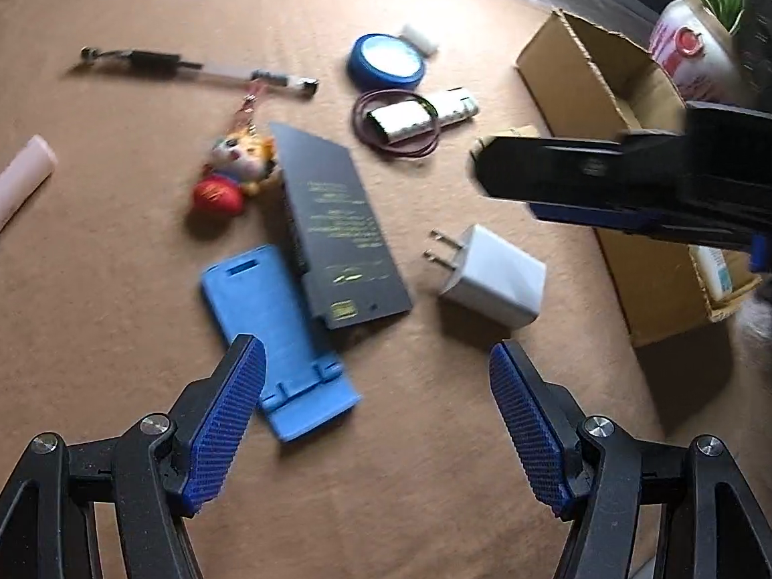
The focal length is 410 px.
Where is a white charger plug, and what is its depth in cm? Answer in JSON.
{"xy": [493, 276], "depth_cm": 18.6}
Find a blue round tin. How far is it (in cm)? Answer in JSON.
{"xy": [387, 61], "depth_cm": 24.5}
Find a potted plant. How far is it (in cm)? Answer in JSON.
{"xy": [691, 43], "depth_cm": 31.8}
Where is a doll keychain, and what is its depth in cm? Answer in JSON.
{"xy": [233, 173], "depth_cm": 17.3}
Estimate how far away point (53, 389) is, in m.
0.119
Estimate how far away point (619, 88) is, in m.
0.370
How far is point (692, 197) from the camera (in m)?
0.063
